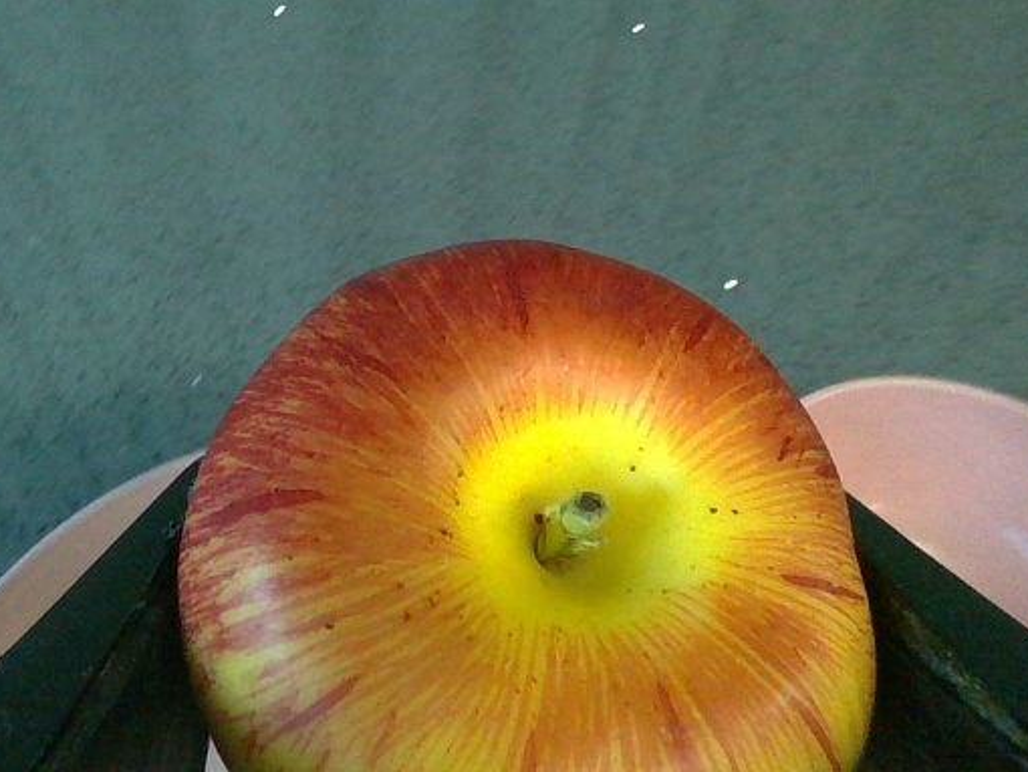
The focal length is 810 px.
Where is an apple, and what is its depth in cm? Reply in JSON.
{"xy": [519, 515], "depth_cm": 7.3}
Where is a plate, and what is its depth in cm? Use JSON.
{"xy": [948, 458], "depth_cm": 22.9}
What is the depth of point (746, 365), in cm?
7.9
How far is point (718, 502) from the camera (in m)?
0.072
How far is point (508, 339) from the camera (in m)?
0.077
